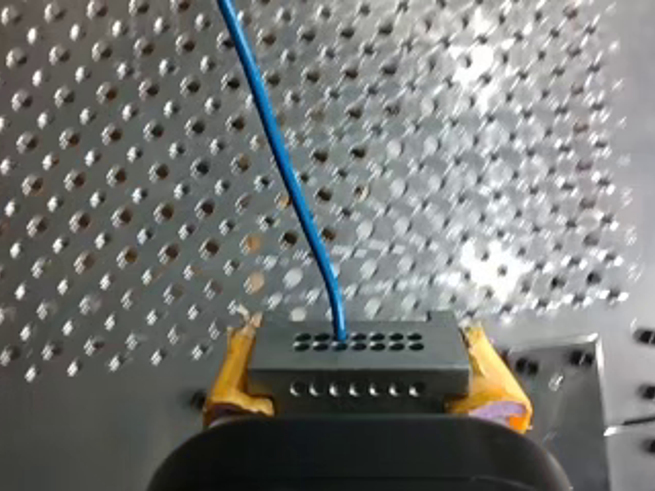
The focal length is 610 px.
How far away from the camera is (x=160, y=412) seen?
310 mm

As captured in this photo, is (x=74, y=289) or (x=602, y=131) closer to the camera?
(x=74, y=289)

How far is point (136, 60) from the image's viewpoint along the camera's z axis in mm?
310

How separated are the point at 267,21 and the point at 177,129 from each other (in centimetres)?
7.1

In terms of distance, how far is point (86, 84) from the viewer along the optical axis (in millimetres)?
308

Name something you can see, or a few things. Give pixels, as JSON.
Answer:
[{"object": "blue cable", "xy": [285, 174]}]

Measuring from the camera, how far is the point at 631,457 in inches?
12.90

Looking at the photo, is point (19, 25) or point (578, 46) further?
point (578, 46)

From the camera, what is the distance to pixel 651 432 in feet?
1.079

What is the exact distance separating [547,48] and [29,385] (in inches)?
12.36

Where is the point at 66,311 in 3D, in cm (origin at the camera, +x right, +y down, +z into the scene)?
(-12.8, 3.3, 30.7)

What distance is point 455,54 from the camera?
0.322m

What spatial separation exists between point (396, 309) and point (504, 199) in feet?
0.270

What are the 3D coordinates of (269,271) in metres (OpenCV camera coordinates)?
(-0.030, 0.013, 0.315)

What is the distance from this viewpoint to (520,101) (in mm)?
325

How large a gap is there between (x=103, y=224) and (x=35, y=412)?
3.85 inches

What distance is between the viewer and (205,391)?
31.2 cm
